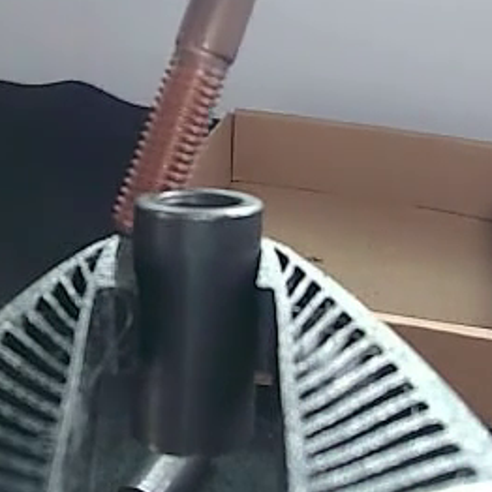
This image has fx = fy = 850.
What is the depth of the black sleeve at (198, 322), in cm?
12.0
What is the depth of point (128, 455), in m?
0.297
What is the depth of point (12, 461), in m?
0.086
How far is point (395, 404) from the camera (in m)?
0.093
